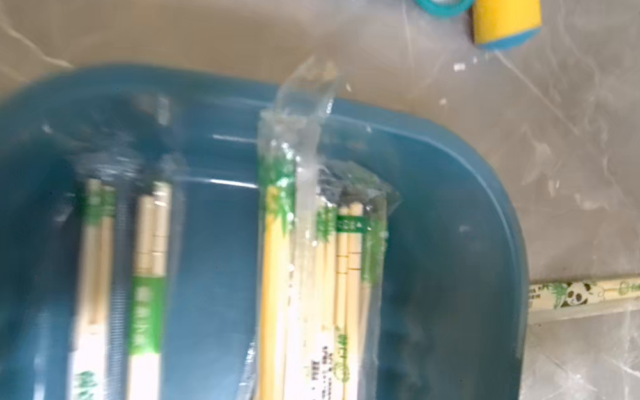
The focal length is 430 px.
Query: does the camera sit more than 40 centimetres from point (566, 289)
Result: no
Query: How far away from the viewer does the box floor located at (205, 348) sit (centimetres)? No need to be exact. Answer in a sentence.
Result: From the viewpoint of this photo, the box floor located at (205, 348) is 16 centimetres away.
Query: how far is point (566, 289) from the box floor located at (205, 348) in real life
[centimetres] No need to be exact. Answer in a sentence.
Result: A straight line from the box floor located at (205, 348) to point (566, 289) would be 19 centimetres long.
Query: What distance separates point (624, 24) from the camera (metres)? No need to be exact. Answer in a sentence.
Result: From where the picture was taken, point (624, 24) is about 0.26 metres away.
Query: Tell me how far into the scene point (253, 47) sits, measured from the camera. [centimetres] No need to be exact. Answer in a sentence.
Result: The camera is separated from point (253, 47) by 17 centimetres.
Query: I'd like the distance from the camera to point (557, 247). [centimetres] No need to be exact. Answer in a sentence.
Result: Measured from the camera, point (557, 247) is 24 centimetres away.
